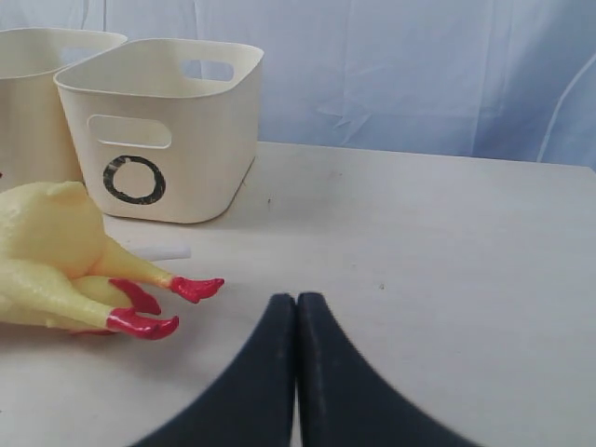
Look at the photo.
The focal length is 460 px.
Q1. Project the fingertip-to-long yellow rubber chicken vector onto the approach axis: how long is it?
A1. 18.6 centimetres

Q2. Does the long yellow rubber chicken appear on the left or right relative to the tool tip?
A2. left

